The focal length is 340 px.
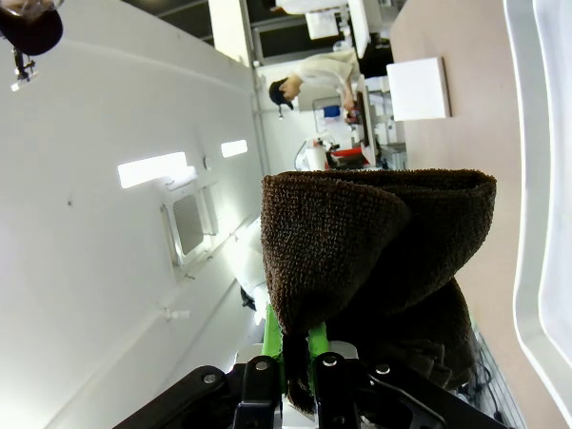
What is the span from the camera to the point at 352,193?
112mm

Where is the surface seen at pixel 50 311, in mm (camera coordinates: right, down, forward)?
(-1287, 527, 1541)

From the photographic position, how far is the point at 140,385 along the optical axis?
2.153 m

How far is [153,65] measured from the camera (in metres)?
2.899

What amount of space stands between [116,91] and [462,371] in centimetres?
280.7

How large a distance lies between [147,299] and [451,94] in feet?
8.312

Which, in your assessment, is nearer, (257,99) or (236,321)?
(236,321)

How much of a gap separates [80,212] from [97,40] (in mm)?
1311

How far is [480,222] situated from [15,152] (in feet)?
6.565

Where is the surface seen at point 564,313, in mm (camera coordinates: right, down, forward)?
(251, 87, 229)

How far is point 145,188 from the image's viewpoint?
8.747 ft

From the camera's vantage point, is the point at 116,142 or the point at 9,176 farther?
the point at 116,142

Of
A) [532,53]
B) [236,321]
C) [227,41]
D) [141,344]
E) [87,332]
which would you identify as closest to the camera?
[532,53]

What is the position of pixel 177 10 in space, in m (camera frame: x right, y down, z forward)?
(-1.868, -3.544, 5.101)

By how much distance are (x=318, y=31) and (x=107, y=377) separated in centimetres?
539.0

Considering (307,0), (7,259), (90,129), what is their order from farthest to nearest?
1. (307,0)
2. (90,129)
3. (7,259)

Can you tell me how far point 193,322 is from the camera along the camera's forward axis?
313.6 centimetres

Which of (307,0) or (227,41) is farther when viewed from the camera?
(227,41)

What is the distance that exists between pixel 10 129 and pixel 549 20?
6.756ft

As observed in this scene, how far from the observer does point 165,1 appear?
4.888 meters

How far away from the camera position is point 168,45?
10.552 ft

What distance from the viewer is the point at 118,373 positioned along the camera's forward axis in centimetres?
196.2

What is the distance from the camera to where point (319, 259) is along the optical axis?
0.378 ft
